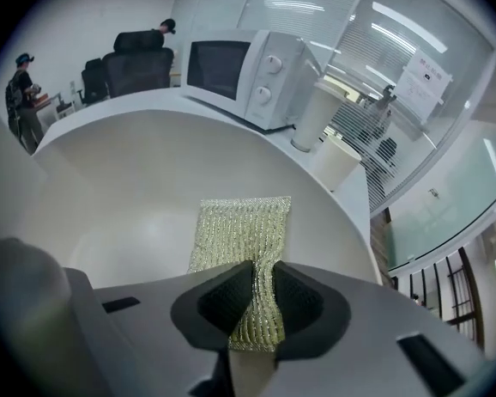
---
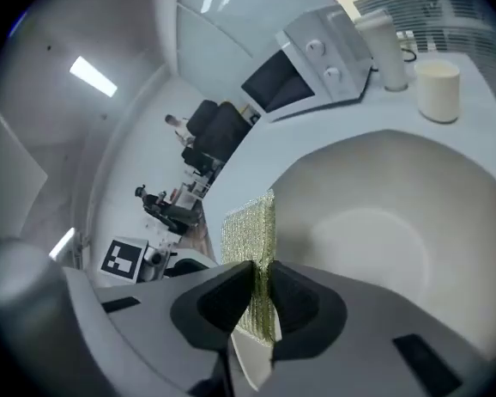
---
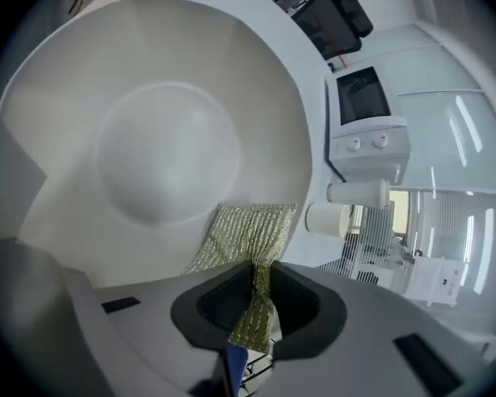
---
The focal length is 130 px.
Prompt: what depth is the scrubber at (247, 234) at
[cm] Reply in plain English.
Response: The scrubber at (247, 234) sits 12.0 centimeters from the camera.

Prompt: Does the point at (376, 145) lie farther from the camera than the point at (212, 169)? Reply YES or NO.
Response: YES.

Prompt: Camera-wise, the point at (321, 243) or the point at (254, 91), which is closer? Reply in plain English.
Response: Between the point at (321, 243) and the point at (254, 91), the one closer to the camera is the point at (254, 91).

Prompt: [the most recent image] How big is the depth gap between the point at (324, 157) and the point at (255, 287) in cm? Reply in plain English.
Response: Measured from the camera, the point at (324, 157) sits behind the point at (255, 287) by 27.3 centimeters.

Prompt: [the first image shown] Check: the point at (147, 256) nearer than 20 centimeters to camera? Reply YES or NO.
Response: YES.

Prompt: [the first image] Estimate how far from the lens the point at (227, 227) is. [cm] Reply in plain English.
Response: The depth of the point at (227, 227) is 12.7 centimeters.

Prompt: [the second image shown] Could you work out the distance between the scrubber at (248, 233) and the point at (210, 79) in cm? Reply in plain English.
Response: The segment joining the scrubber at (248, 233) and the point at (210, 79) has a length of 300.1 centimeters.

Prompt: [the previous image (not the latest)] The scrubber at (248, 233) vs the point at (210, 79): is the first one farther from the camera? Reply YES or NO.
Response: NO.

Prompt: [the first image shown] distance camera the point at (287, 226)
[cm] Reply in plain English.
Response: Along the camera's viewing axis, the point at (287, 226) is 11.5 centimeters out.

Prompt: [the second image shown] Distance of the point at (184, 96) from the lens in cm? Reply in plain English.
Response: The distance between the lens and the point at (184, 96) is 259.0 centimeters.

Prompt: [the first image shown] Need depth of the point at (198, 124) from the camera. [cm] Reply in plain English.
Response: Measured from the camera, the point at (198, 124) is 11.3 centimeters away.

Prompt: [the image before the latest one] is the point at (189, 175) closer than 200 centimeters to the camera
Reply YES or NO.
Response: NO.

